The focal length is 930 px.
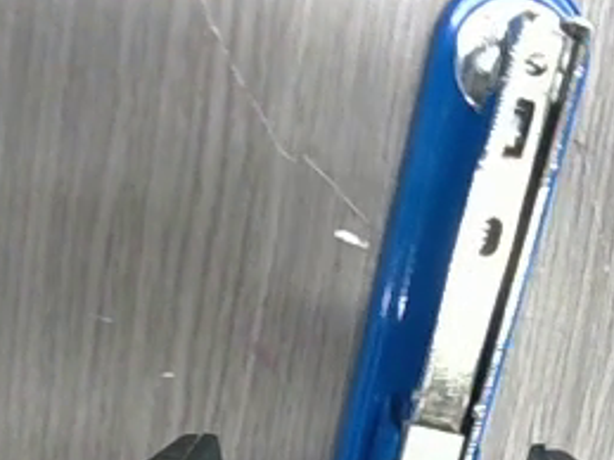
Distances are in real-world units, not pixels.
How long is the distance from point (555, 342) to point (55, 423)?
0.405 ft

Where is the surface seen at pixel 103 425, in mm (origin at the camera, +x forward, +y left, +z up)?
(221, 48, -47)

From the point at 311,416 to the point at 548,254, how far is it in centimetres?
7.1

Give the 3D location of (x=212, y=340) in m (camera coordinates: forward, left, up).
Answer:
(0.222, 0.022, -0.027)

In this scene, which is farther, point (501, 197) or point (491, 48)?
point (491, 48)

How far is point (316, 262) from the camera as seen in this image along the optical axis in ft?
0.734

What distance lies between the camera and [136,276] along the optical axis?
0.220m

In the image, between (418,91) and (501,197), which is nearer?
(501,197)

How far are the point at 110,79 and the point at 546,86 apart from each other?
0.316ft

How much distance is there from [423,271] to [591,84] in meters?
0.063

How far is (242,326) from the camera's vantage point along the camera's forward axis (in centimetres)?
22.3

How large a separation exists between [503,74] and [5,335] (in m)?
0.126

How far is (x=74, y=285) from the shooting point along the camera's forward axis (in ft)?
0.719

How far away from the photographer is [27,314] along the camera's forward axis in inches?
8.60

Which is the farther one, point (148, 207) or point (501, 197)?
point (148, 207)

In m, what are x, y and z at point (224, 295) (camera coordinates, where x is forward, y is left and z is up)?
(0.222, 0.019, -0.016)

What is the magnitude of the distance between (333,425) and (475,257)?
5.9cm

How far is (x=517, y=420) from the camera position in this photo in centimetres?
23.0

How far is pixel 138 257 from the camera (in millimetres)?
220

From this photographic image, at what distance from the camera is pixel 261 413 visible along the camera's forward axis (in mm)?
224

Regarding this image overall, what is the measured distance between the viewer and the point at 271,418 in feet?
0.736
